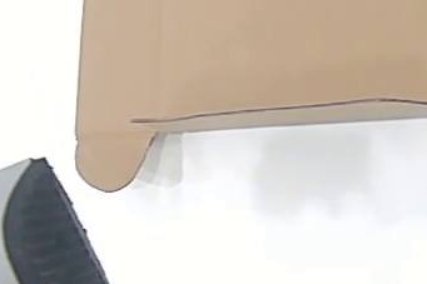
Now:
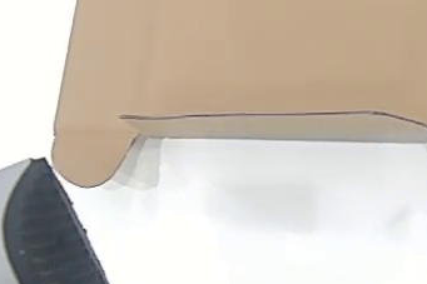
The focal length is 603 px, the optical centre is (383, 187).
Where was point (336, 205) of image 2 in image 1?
[360, 188]
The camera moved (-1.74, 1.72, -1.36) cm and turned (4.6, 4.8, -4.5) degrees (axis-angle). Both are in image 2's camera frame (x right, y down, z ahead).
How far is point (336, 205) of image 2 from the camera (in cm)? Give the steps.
Match in image 1: (360, 188)
Lens distortion: small
Corrected for the turn = (360, 188) rotated by (-4.6, -4.8, 4.5) degrees = (307, 233)
Disparity in x = 307 - 336 = -29 px
Pixels from centre = 307 - 383 = -76 px
Depth = (focal length * move right - pixels from centre * move ahead) / disparity = (603 * (-1.74) - (-76) * (-1.36)) / (-29) = (-1049.22 - 103.36) / (-29) = -1152.58 / (-29) = 39.7 cm
